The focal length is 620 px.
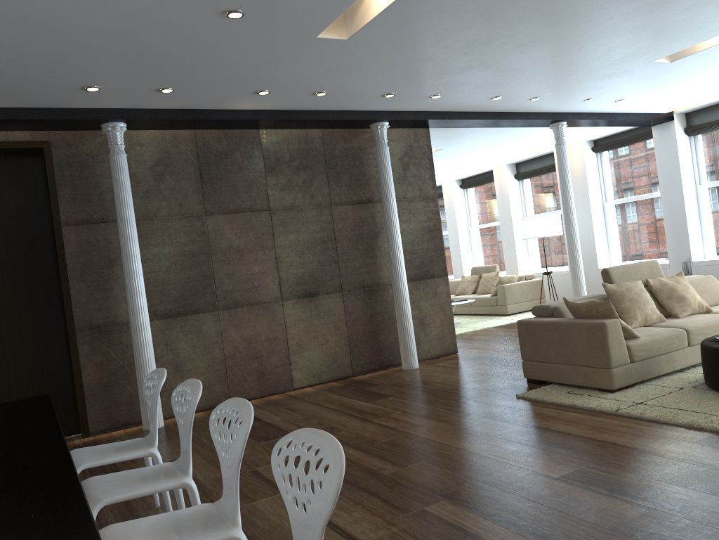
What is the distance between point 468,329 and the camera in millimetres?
10144

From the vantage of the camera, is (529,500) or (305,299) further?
(305,299)

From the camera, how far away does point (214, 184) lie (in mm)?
6576

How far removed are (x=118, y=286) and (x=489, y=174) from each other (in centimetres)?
974

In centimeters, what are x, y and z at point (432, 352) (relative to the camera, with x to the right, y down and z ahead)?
(92, 103, 779)

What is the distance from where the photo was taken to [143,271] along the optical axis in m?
6.18

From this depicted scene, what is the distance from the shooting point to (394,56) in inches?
208

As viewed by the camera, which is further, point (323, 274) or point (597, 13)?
point (323, 274)

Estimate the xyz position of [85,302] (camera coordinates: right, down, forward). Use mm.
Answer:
(-2602, 310, 5910)

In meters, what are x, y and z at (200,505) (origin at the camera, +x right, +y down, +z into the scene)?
(-0.61, 0.90, 2.40)

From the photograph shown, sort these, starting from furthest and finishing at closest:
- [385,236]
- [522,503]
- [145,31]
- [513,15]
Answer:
1. [385,236]
2. [513,15]
3. [145,31]
4. [522,503]

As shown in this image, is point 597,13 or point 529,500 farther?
point 597,13

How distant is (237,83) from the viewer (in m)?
5.47

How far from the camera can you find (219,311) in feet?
21.4

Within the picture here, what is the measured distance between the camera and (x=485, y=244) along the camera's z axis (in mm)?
14391

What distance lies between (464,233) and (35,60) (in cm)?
1144

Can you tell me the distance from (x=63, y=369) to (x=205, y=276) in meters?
1.60

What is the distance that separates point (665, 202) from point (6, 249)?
30.3ft

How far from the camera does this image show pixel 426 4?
4.30m

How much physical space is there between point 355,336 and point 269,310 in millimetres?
1112

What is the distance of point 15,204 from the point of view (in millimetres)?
5882

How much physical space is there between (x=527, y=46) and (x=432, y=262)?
121 inches

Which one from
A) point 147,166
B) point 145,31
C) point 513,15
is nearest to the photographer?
point 145,31
